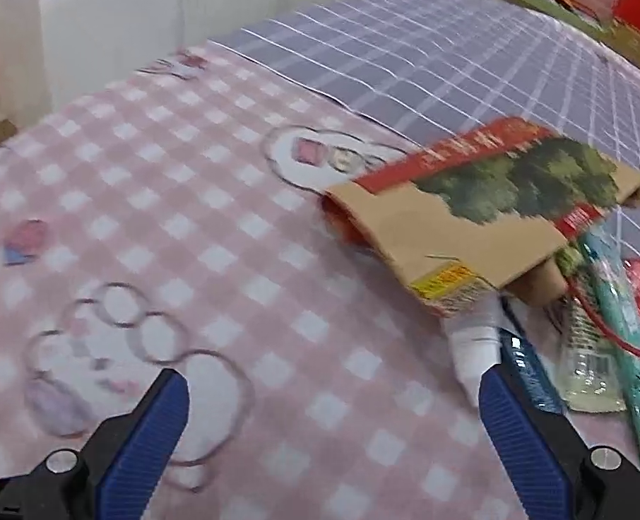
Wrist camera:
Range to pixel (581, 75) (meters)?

approximately 0.475 meters

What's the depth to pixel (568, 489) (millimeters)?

approximately 62 millimeters

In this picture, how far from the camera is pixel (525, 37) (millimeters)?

approximately 511 millimeters

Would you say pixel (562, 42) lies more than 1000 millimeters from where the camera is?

no

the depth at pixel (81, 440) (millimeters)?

approximately 119 millimeters

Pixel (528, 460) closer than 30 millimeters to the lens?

no

